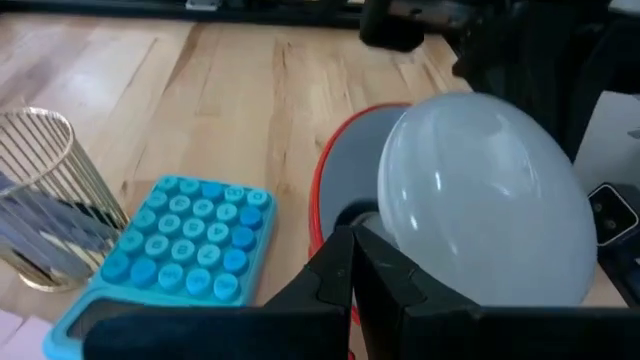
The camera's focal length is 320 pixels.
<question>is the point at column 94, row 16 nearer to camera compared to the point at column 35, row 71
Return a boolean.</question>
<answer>False</answer>
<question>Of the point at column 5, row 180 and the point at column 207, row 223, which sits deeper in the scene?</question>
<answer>The point at column 207, row 223</answer>
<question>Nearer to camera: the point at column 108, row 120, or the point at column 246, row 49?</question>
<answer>The point at column 108, row 120</answer>
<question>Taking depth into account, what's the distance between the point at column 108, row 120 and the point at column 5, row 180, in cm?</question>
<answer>19.0 centimeters</answer>
